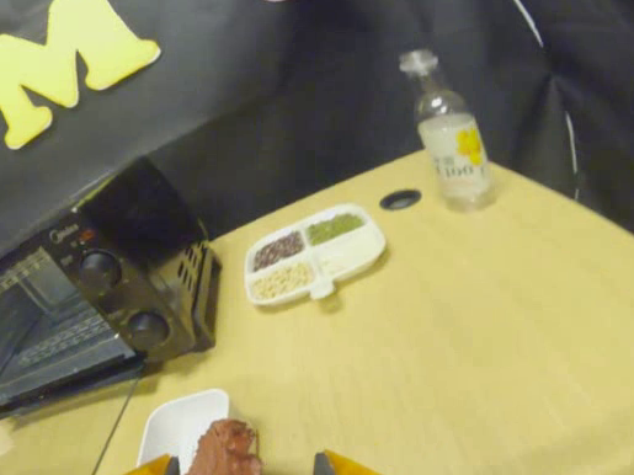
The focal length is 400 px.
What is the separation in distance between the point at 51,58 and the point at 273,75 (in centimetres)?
43.4

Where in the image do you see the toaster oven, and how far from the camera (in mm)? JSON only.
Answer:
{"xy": [70, 305], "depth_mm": 524}

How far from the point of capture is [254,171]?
0.72m

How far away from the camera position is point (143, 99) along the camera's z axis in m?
0.63

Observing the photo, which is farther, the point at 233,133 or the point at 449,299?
the point at 233,133

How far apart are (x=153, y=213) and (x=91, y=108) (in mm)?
397

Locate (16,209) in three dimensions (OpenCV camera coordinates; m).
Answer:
(-0.599, -0.095, 0.639)

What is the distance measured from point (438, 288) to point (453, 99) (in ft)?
0.77

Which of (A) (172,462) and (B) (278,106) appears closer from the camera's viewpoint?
(A) (172,462)

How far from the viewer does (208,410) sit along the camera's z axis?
0.24 meters

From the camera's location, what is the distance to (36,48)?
544 mm

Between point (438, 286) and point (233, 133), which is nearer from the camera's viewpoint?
point (438, 286)

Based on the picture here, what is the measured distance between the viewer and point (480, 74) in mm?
713

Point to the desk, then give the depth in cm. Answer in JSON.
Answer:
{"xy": [532, 372], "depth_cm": 22.8}

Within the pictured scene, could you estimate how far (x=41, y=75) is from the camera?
569 millimetres

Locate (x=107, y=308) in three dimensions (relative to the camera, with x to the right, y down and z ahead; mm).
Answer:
(-182, 67, 307)

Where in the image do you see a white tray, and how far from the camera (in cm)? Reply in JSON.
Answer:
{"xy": [187, 433], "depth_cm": 24.3}

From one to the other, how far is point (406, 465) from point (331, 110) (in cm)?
66.6

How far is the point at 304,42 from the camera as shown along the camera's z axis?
2.121ft

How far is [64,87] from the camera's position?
0.59 meters
